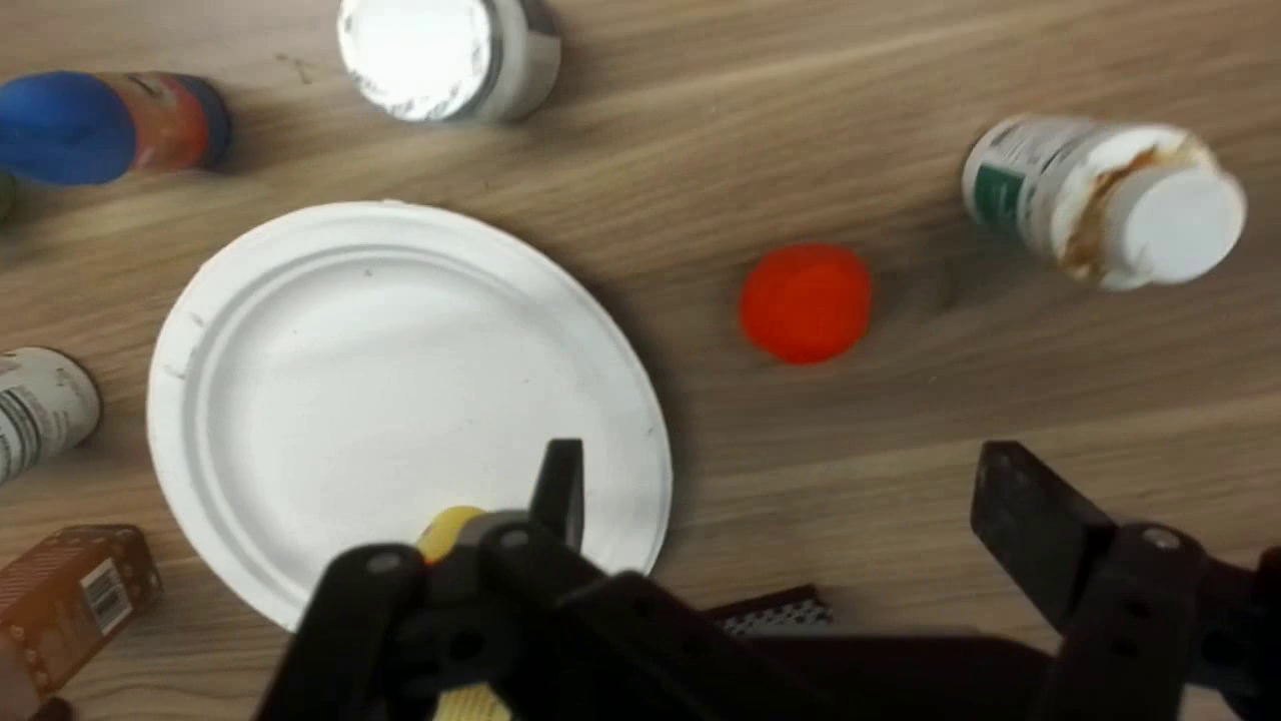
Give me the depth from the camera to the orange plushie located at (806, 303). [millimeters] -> 241 mm
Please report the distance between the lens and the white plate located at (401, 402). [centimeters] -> 31.3 cm
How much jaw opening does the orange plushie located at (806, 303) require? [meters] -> 0.044 m
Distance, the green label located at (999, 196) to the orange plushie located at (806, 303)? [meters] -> 0.068 m
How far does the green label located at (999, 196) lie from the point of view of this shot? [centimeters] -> 23.1 cm
